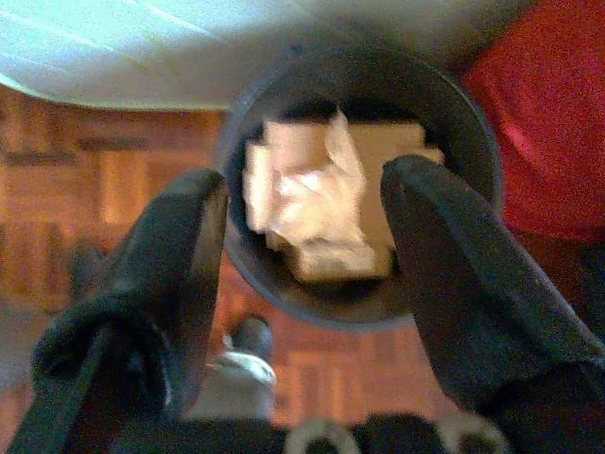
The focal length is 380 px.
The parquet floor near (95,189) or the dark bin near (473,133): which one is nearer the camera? That's the dark bin.
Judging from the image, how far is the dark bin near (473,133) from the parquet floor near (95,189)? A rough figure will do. About 596 mm apart.
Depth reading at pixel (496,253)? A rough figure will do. I'd estimate 60 mm.
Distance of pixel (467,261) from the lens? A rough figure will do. 62 mm from the camera.
